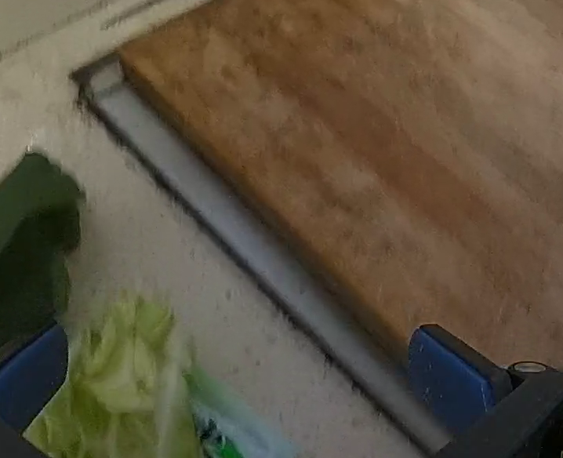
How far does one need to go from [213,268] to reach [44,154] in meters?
0.09

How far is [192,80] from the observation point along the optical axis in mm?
250

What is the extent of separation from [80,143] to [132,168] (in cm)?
3.0

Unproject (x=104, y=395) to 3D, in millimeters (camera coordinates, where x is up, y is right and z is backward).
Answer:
(-49, -50, -159)

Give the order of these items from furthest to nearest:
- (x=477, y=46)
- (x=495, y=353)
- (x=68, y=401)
1. (x=477, y=46)
2. (x=495, y=353)
3. (x=68, y=401)

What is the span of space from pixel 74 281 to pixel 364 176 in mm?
123

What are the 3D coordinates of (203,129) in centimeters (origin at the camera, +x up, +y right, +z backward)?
(4.1, -3.2, -23.6)

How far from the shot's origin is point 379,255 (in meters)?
0.21

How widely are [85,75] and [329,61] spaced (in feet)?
0.40

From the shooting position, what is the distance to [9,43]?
0.936ft

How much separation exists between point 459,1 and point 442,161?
4.49 inches

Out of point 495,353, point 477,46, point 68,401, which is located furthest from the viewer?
point 477,46

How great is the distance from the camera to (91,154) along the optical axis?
25.7 cm

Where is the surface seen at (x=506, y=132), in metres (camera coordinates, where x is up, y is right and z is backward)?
(0.041, 0.101, -0.246)

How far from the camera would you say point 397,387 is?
20.3cm

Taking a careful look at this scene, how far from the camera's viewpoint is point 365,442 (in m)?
0.20

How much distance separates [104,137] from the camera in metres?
0.26

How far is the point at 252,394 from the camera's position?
0.678 feet

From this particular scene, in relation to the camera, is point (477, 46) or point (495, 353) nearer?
point (495, 353)

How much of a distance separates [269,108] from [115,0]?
0.14 m

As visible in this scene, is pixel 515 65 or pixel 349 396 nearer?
pixel 349 396

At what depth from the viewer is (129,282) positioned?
22.6 cm
